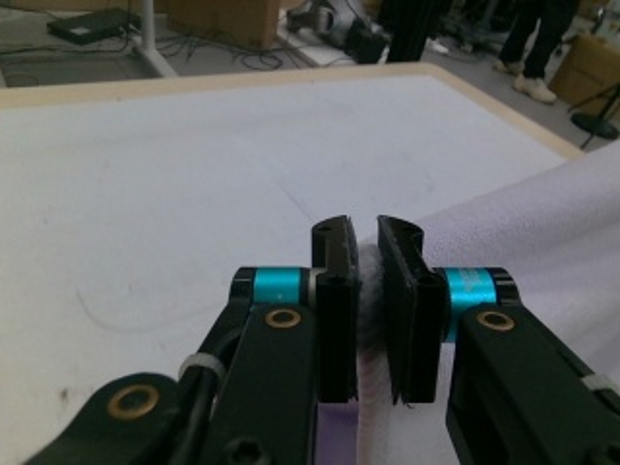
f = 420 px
[INFO] more remote of the spot at (580, 382) and the spot at (444, 299): the spot at (444, 299)
[INFO] the spot at (448, 154) depth from viewpoint: 15.8 inches
[INFO] estimated depth of the spot at (386, 146): 15.3 inches
[INFO] distance from camera to the spot at (55, 330): 7.7 inches
[INFO] depth at the spot at (57, 419): 6.6 inches
[INFO] the spot at (136, 53) observed depth: 74.9 inches
[INFO] direct distance the spot at (580, 382)–the spot at (448, 154): 14.6 inches
[INFO] the spot at (444, 299) to the spot at (136, 53) straight line: 84.8 inches
